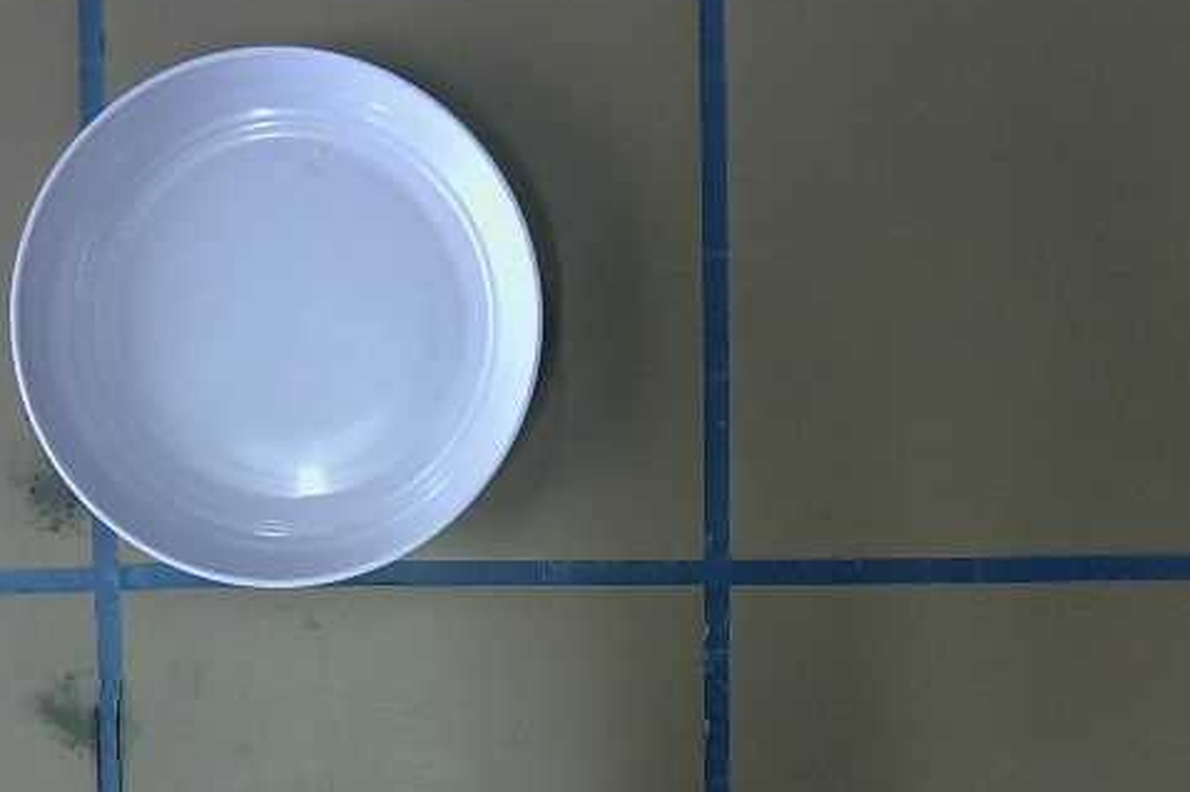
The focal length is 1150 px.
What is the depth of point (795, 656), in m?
0.44
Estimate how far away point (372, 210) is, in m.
0.44
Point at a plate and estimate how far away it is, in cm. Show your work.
Location: (277, 290)
Endpoints: (275, 48), (275, 584)
Apparent size = 584 - 48 = 536 px
True size ~ 19.6 cm
Depth = focal length * true size / apparent size = 1150 * 19.6 / 536 = 42.1 cm
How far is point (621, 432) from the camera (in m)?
0.44
